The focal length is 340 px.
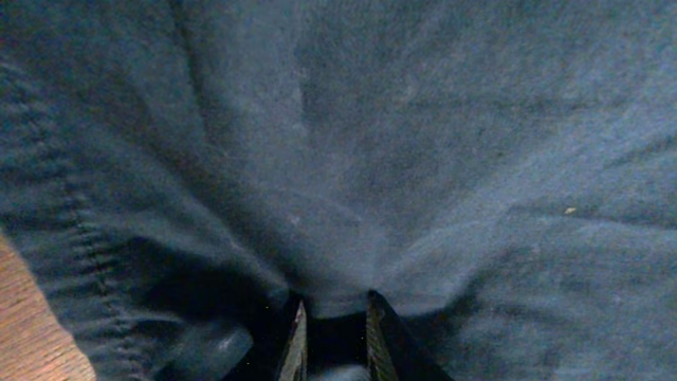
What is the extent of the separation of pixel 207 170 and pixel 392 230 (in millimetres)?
54

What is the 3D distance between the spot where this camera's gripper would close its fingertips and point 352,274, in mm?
13

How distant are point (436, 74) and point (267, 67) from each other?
0.137ft

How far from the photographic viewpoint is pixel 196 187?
9.1 centimetres

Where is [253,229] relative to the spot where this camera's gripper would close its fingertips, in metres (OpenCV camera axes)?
(-0.023, -0.023, 0.001)

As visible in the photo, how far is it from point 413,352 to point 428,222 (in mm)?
47

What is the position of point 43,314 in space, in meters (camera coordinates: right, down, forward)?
(-0.077, 0.032, 0.088)

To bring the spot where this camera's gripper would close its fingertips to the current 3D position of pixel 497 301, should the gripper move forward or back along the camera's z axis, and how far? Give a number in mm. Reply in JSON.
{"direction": "forward", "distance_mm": 25}

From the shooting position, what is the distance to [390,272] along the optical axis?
0.107 metres

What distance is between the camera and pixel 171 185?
0.300 feet

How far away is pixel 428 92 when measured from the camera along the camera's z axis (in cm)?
8.8

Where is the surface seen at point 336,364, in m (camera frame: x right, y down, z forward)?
(-0.001, 0.056, 0.110)

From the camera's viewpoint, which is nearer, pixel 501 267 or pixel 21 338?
pixel 21 338

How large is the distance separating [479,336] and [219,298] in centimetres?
9.2

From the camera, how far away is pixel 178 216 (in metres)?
0.094

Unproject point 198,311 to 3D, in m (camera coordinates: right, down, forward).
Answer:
(-0.042, 0.036, 0.103)

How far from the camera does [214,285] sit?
10.2 cm

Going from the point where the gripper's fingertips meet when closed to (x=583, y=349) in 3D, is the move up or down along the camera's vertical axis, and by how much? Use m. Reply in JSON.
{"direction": "down", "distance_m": 0.026}

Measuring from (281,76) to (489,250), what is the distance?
8.3cm

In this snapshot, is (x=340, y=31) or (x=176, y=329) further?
(x=176, y=329)

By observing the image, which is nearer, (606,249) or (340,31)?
(340,31)

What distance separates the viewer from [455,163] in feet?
0.317

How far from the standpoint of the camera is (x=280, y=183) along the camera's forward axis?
3.65 inches

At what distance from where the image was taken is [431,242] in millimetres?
106

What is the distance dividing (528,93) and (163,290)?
11.7cm
